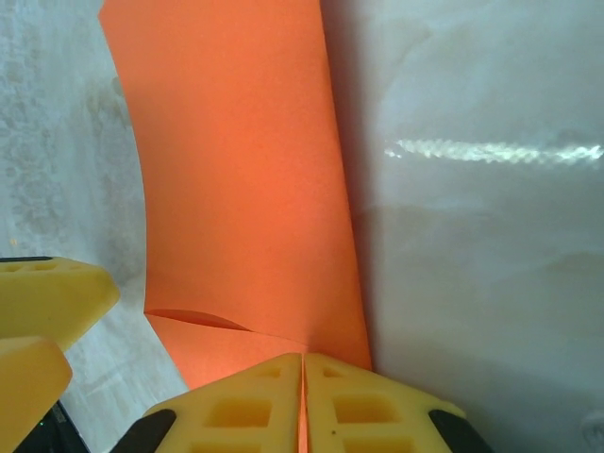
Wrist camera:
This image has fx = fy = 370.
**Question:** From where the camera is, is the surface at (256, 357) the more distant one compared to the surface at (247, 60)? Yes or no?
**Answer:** yes

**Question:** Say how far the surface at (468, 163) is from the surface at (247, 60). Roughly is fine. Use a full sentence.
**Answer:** A straight line from the surface at (468, 163) to the surface at (247, 60) would be 6 centimeters long.

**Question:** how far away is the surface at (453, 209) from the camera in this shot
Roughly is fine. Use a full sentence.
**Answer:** From the lens, the surface at (453, 209) is about 6 centimeters away.

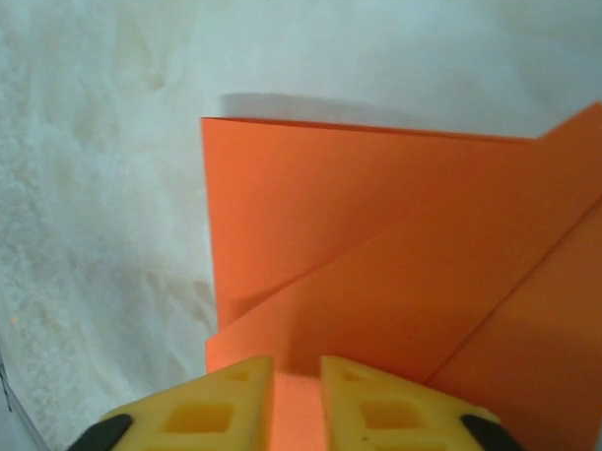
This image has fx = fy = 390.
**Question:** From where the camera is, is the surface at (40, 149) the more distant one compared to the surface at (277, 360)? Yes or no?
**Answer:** yes

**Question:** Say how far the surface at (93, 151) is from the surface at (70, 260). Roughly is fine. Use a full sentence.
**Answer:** A straight line from the surface at (93, 151) to the surface at (70, 260) would be 9 centimeters long.

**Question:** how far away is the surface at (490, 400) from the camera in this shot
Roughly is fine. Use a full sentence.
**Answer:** From the lens, the surface at (490, 400) is about 7 centimeters away.

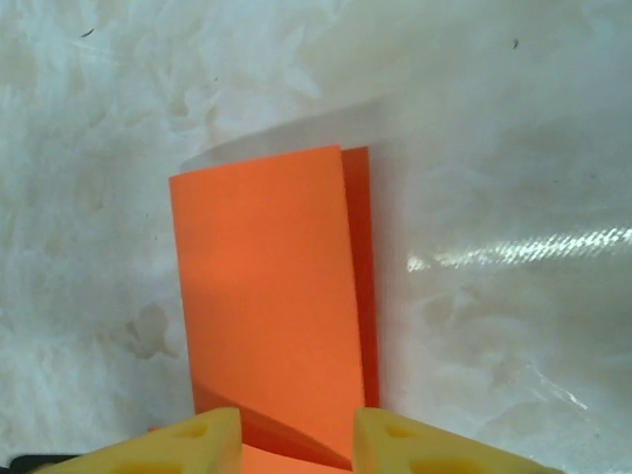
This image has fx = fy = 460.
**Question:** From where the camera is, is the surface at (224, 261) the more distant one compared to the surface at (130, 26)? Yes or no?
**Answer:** no

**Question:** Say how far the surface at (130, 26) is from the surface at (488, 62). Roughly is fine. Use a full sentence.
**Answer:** A straight line from the surface at (130, 26) to the surface at (488, 62) would be 17 centimeters long.

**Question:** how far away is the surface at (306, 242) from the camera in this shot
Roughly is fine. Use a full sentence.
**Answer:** From the lens, the surface at (306, 242) is about 14 centimeters away.

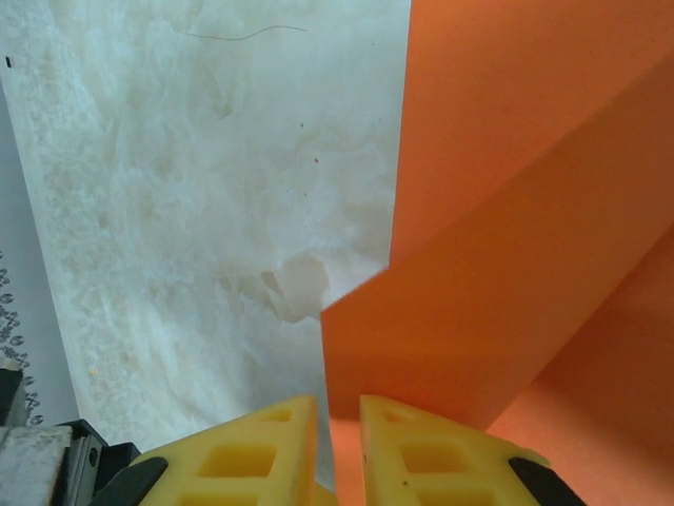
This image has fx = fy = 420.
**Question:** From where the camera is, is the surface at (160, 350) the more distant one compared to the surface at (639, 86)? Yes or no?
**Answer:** yes

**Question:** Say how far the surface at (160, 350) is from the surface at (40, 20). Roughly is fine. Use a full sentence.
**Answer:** A straight line from the surface at (160, 350) to the surface at (40, 20) would be 27 centimeters long.

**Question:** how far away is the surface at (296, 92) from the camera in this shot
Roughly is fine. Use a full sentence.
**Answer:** From the lens, the surface at (296, 92) is about 13 centimeters away.

